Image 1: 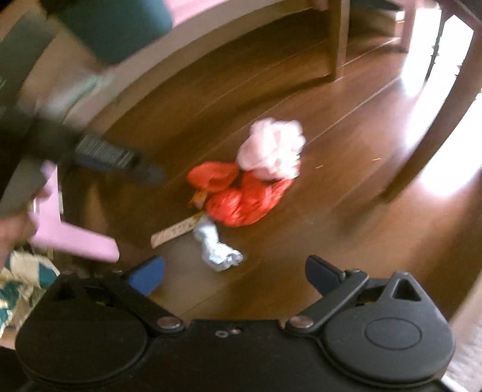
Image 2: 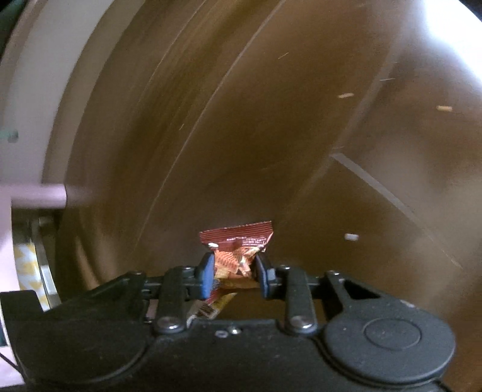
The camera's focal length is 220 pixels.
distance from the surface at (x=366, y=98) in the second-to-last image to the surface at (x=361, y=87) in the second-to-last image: 4.3 cm
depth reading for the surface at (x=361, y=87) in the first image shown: 47.0 cm
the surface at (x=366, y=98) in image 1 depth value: 45.8 cm
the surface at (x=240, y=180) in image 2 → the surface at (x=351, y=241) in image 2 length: 13.5 cm
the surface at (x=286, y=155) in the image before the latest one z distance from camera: 39.5 cm
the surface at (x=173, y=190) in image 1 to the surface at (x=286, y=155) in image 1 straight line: 29.2 cm
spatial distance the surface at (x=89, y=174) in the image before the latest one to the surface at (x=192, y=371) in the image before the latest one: 86.0 cm
